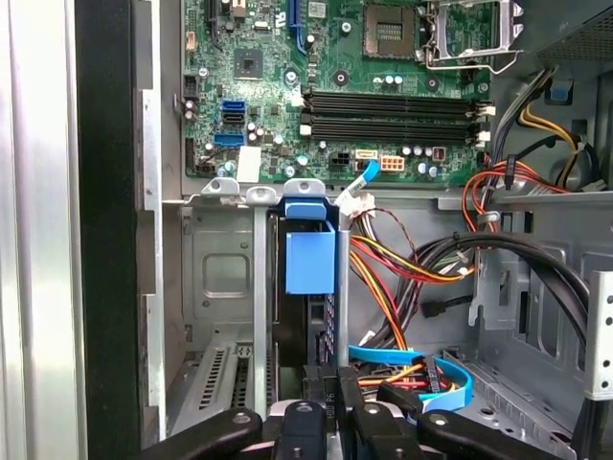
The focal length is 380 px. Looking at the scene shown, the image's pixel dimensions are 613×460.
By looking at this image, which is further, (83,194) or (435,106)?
(435,106)

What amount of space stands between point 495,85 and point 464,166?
78 mm

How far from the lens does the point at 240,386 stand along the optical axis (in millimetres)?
233

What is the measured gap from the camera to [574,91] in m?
0.325

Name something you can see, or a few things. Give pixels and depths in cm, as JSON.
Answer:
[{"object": "green motherboard", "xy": [335, 57], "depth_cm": 29.3}, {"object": "disk", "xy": [311, 260], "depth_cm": 15.9}]

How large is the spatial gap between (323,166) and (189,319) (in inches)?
6.42

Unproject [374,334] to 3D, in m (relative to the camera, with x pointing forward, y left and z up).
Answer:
(0.256, -0.046, -0.068)

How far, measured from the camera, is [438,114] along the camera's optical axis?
0.978 feet

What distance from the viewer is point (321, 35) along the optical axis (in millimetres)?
291

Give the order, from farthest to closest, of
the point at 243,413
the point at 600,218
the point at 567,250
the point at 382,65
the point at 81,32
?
the point at 382,65
the point at 567,250
the point at 600,218
the point at 81,32
the point at 243,413

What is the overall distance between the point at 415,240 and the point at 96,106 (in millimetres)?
257

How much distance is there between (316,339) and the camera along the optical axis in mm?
167

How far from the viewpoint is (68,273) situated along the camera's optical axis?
0.299 metres

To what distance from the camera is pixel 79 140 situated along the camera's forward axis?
0.432ft

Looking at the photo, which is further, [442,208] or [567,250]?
[442,208]

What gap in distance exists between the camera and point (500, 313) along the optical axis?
276mm

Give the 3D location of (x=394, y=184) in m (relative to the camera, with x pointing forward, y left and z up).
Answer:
(0.312, -0.072, 0.042)

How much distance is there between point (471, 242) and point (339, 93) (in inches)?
5.82
